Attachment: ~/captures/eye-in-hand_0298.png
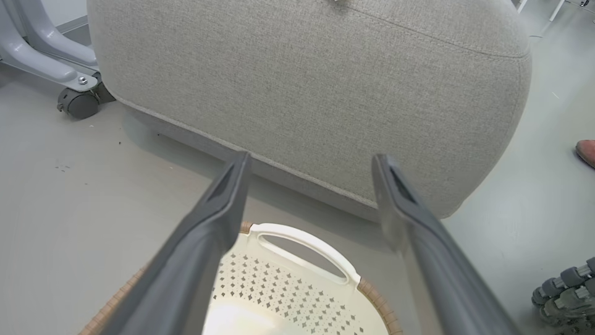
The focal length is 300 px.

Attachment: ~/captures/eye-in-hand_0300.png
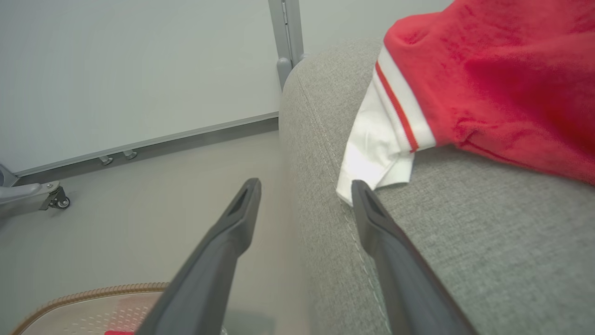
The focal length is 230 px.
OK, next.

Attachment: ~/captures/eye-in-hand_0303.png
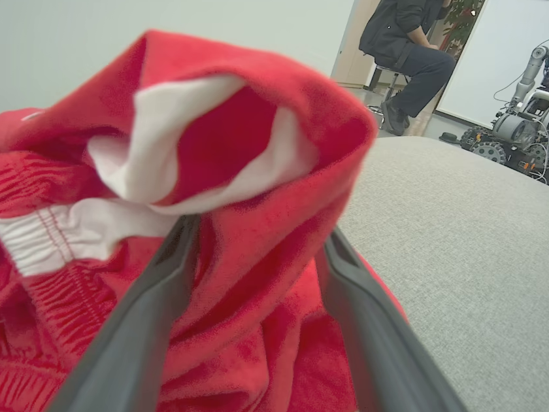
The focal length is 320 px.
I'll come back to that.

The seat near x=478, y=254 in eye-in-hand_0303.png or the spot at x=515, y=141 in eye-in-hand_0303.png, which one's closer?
seat near x=478, y=254 in eye-in-hand_0303.png
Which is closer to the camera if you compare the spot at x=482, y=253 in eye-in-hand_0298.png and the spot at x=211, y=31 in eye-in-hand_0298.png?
spot at x=211, y=31 in eye-in-hand_0298.png
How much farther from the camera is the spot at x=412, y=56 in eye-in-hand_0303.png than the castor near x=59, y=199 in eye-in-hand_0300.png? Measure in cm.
136.9
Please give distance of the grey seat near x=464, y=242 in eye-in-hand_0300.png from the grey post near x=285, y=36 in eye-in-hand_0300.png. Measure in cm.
65.3
